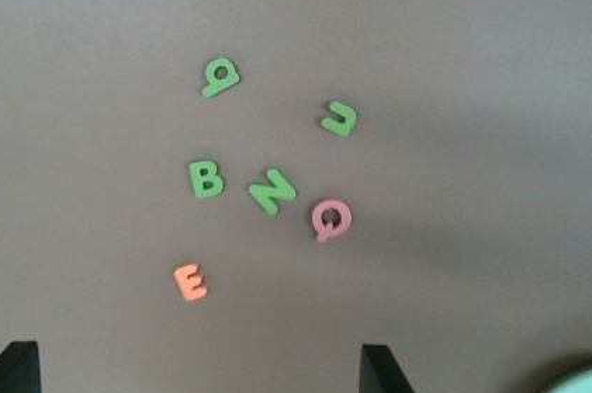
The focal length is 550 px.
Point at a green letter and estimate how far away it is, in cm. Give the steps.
Location: (262, 191)
Opposite edges: (259, 202), (286, 179)
Apparent size = sqrt((286 - 259)^2 + (202 - 179)^2) = 35 px
Actual size: about 3.0 cm
Distance from the camera = focal length * actual size / apparent size = 550 * 3.0 / 35 = 47.1 cm
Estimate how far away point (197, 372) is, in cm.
51.2
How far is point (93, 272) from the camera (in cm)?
49.5
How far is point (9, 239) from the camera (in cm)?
49.1
